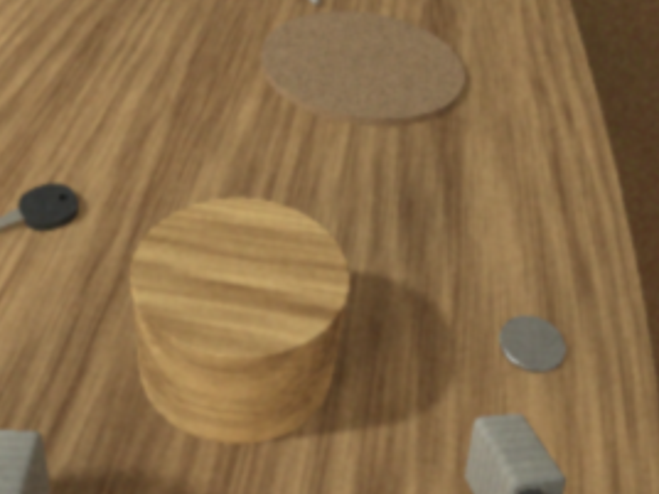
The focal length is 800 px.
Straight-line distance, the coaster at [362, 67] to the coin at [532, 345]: 15.7 cm.
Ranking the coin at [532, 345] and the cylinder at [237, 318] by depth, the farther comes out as the coin.
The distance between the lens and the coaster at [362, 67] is 35.0 cm.
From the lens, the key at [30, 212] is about 26.3 cm away.
